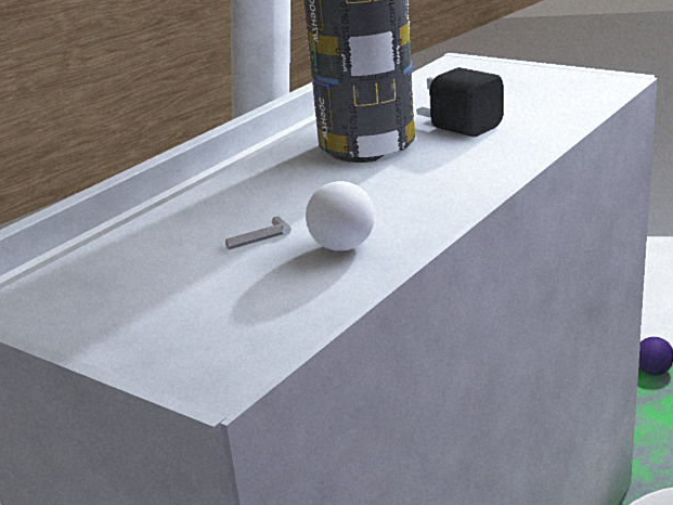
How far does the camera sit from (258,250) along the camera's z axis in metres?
0.535

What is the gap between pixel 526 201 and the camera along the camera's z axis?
0.589m

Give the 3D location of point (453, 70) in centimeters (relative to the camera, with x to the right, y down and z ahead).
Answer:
(8.0, -12.5, 67.1)

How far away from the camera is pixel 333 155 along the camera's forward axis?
641 mm

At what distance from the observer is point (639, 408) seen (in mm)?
1021

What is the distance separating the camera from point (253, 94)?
1.119m

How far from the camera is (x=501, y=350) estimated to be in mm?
604

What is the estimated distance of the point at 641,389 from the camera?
105.0cm

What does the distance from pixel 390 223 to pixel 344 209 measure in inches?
2.17

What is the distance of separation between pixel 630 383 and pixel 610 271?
0.152 m

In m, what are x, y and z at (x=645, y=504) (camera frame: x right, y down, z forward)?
(0.275, 0.224, 0.861)

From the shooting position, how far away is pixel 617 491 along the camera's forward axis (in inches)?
34.87

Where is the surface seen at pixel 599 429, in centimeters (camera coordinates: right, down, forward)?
(21.8, 14.7, 80.4)

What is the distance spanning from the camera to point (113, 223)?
0.662m
